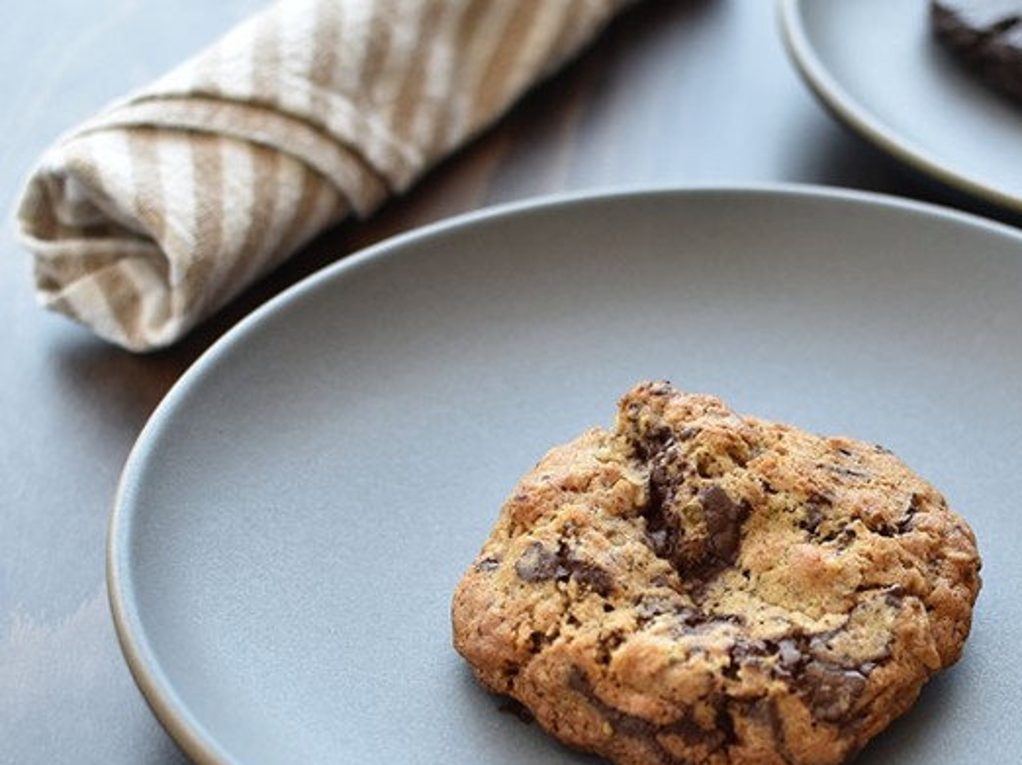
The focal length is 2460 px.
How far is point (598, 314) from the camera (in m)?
0.498
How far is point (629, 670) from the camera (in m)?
0.384
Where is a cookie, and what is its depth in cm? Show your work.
Location: (715, 593)
Endpoints: (453, 601), (977, 593)
Apparent size = √((977 − 453)² + (601 − 593)²) = 524 px
True size ≈ 8.6 cm
Distance = focal length × true size ÷ apparent size = 2460 × 8.6 ÷ 524 = 40.4 cm
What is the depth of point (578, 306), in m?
0.499
